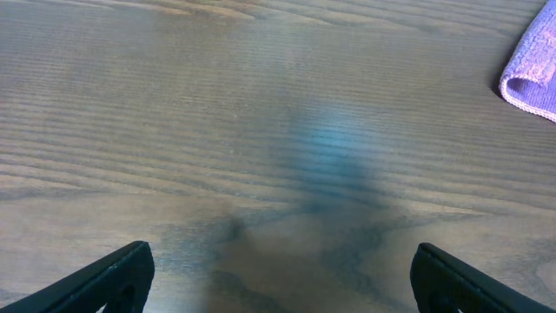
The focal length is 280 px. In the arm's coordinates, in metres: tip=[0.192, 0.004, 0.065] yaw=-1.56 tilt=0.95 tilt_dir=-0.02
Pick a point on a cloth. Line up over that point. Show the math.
Cloth: pixel (527, 81)
Going straight down, the gripper lands at: (271, 279)
Gap right in the picture ≈ 0.217 m
Gap up in the picture ≈ 0.159 m
Picture right, in the arm's axes = (cos(yaw), sin(yaw)) = (cos(-1.56), sin(-1.56)) = (0.011, -1.000)
Picture up, in the arm's axes = (-sin(yaw), cos(yaw)) = (1.000, 0.011)
Move = gap right * picture right + gap up * picture up = 0.217 * (0.011, -1.000) + 0.159 * (1.000, 0.011) = (0.161, -0.215) m
Target = tip + move = (0.192, 0.004) + (0.161, -0.215) = (0.353, -0.211) m
Length of the move = sqrt(0.161^2 + (-0.215)^2) = 0.269 m
Lined up to begin with (within 0.02 m)? 0.269 >= 0.02, so no
